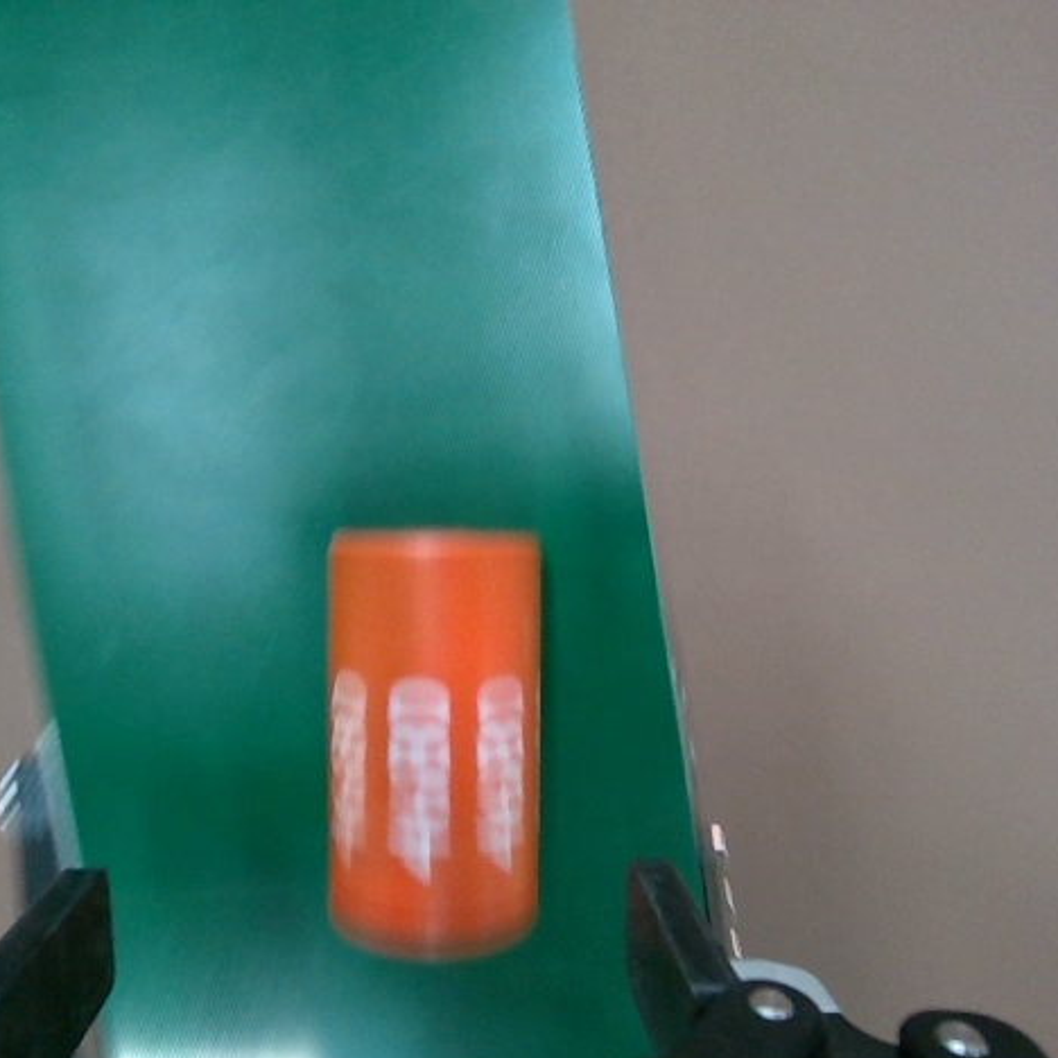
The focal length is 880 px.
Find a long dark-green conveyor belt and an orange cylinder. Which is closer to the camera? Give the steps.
Long dark-green conveyor belt: at (283, 238), depth ~ 20.1 cm
Orange cylinder: at (435, 609), depth ~ 18.1 cm
Depths: 18.1 < 20.1
Closer: orange cylinder
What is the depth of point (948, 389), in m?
0.28
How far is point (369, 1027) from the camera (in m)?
0.21
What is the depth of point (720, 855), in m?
0.28
